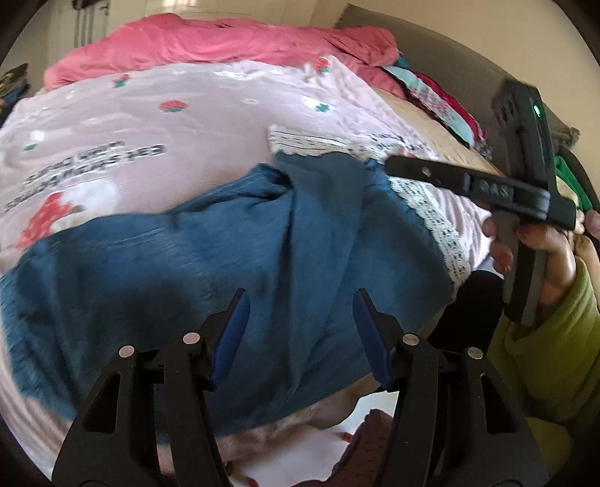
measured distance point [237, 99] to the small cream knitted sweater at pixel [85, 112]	small cream knitted sweater not visible
range the pink bed at pixel [150, 123] to point [155, 109]	0.056 m
